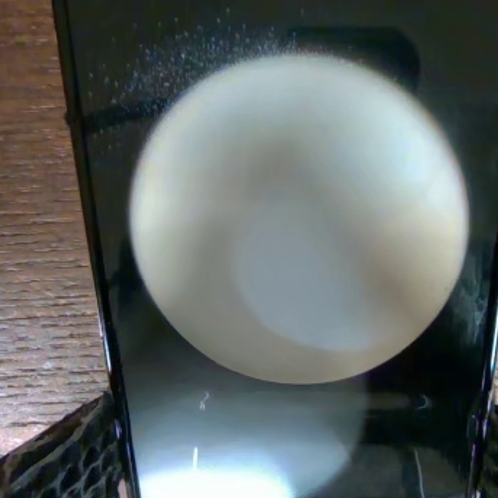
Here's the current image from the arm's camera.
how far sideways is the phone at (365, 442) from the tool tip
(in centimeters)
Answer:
About 1.2cm to the right.
